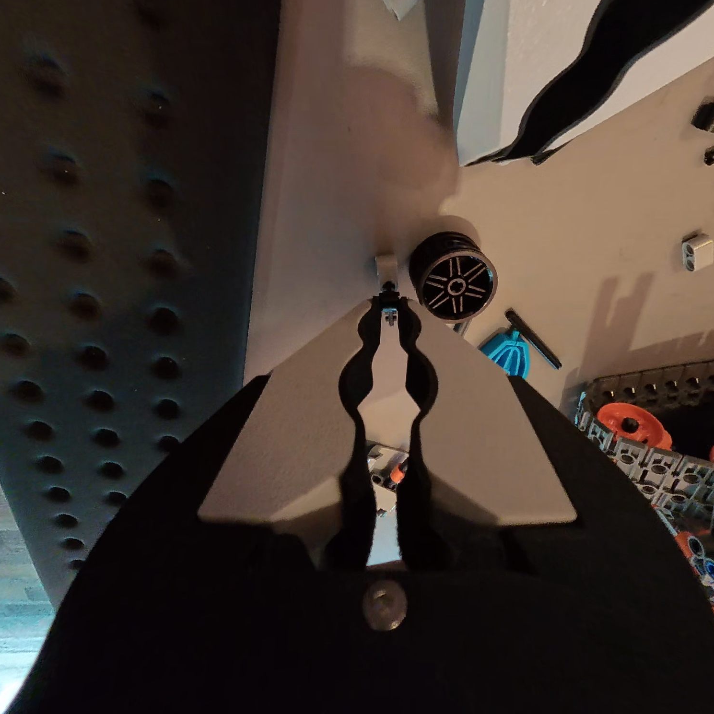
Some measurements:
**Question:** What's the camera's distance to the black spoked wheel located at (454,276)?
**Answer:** 5.5 inches

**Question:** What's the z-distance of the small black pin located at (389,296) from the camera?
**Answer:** 5.4 inches

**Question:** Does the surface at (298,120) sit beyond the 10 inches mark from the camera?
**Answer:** no

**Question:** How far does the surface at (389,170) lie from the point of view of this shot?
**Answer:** 5.2 inches

